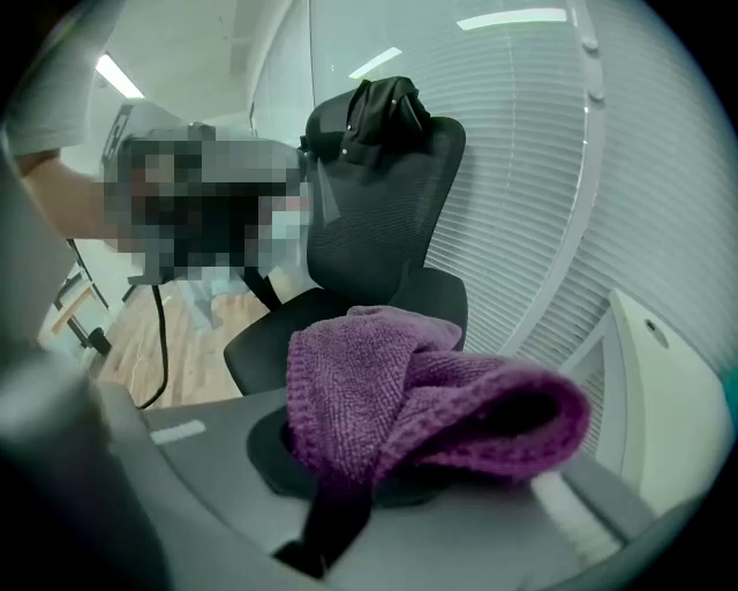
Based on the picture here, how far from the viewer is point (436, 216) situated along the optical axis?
38.0 centimetres

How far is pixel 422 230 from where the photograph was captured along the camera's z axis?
409 mm

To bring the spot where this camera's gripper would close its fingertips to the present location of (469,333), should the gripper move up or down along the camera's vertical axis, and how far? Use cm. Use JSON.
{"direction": "down", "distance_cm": 9.9}

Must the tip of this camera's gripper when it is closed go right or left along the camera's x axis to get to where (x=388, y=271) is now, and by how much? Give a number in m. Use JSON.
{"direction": "right", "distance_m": 0.073}

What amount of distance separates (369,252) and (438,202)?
236 mm

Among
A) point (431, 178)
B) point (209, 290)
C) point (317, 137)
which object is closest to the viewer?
point (431, 178)

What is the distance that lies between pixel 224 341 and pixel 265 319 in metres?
0.917

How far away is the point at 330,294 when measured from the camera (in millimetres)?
715

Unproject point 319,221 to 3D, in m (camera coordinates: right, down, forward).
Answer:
(-0.160, -0.242, 0.578)

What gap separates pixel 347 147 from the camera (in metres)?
0.372

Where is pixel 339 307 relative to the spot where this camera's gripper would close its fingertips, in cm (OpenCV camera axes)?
(-9.2, 1.6, 55.1)

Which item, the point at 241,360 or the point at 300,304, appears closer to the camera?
the point at 241,360

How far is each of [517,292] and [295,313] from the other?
2.308ft

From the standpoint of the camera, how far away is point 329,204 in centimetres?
54.6

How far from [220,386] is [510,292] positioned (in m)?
1.475

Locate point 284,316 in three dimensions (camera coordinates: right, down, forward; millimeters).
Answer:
(-294, 98, 592)

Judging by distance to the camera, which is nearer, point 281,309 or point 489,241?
point 489,241

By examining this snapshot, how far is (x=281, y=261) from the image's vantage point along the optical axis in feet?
2.290

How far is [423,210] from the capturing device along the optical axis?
39.7cm

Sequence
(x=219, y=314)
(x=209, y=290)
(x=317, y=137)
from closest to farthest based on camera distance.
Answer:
(x=317, y=137) < (x=209, y=290) < (x=219, y=314)

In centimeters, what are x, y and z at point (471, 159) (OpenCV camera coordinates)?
(26.6, -32.7, 33.7)

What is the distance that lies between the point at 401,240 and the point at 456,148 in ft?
0.863

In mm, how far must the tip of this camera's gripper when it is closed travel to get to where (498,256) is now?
475

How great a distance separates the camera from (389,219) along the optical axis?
452 millimetres

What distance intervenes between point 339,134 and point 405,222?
1.095ft

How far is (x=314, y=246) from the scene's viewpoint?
61.2cm

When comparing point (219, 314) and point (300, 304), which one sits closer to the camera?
point (300, 304)
